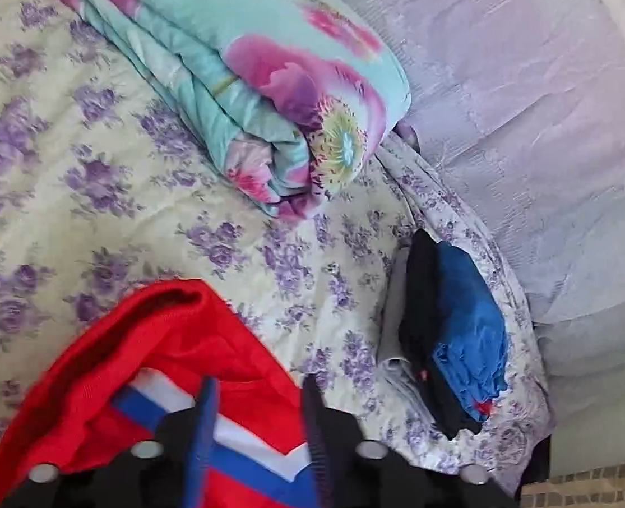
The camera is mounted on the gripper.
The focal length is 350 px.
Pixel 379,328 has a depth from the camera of 433 mm.
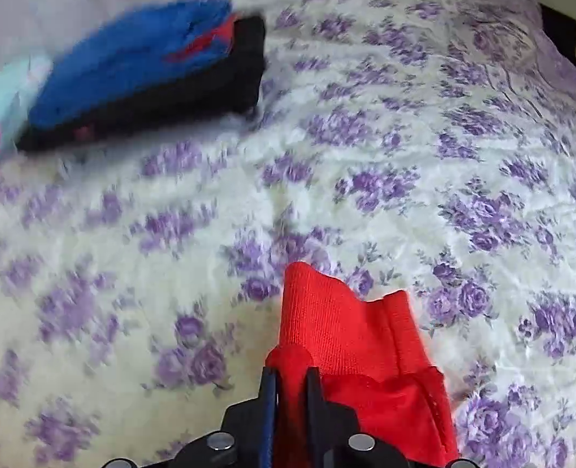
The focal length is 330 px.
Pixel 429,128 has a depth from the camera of 306 mm.
